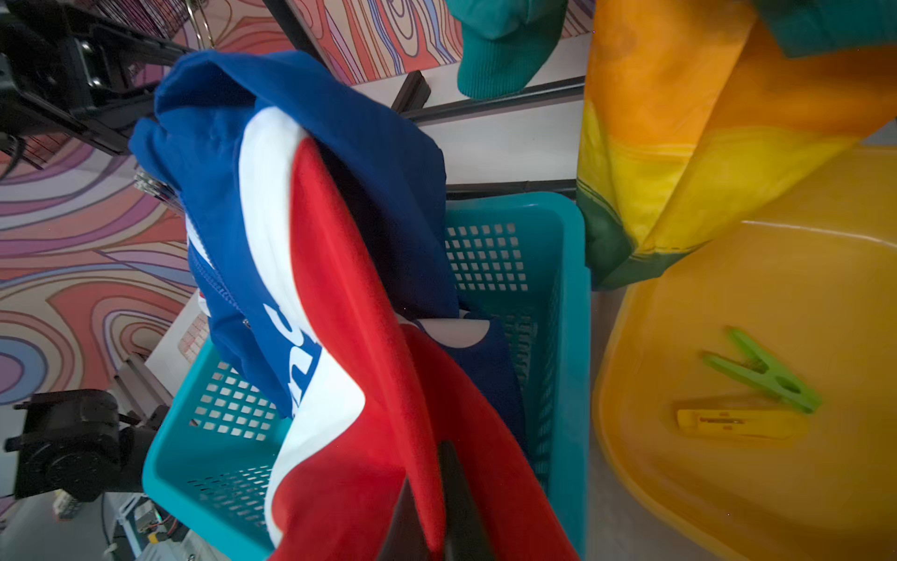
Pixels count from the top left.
**Question:** Is the horizontal gap from the yellow tub seen at (727, 485) to the right edge bigger than half the image width?
**Answer:** no

**Question:** Should a rope on the green clothespin seen at (762, 370) be pulled leftwards to centre it in the frame?
**Answer:** yes

**Question:** Relative to the green clothespin seen at (762, 370), is a rightward gripper move in the camera view a move away from or toward it?
**Answer:** toward

